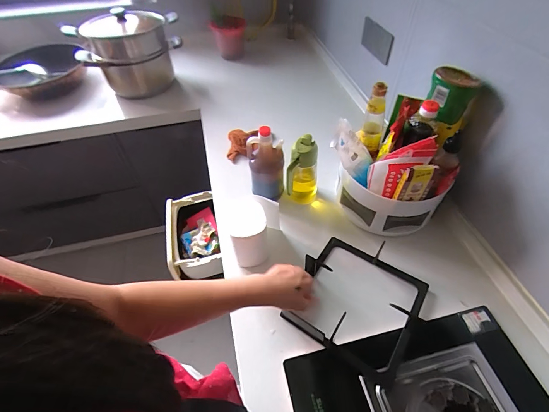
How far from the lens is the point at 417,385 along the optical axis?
542 millimetres

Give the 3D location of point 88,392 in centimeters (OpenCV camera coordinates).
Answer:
(-11.9, 11.8, 20.0)

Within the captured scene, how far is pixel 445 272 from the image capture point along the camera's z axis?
683 millimetres

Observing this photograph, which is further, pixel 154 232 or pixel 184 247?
pixel 154 232

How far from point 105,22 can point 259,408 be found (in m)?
1.131

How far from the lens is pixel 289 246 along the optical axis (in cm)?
75.2

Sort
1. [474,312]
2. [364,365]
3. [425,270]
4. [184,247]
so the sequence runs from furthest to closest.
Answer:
[184,247] > [425,270] > [474,312] > [364,365]

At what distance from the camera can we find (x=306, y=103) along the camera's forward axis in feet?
4.160

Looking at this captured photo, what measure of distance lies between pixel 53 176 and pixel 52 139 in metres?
0.159

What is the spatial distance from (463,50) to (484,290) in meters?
1.010

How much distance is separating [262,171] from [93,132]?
2.361 feet

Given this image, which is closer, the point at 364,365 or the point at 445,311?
the point at 364,365

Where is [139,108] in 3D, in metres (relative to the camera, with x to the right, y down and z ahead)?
(-0.480, -0.349, 1.052)

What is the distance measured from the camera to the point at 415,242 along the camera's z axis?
73.1cm

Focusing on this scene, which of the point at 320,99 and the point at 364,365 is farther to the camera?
the point at 320,99

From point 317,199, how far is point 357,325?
1.102 ft

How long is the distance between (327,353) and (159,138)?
3.007ft

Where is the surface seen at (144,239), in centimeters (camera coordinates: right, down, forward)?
(-67.4, 16.7, 157.6)

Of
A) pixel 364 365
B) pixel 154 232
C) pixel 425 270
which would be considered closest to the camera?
pixel 364 365

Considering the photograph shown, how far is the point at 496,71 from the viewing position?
1195mm

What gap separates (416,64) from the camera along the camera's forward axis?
1.178 m

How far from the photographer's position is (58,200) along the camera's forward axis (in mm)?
1219

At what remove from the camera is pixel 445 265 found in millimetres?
691
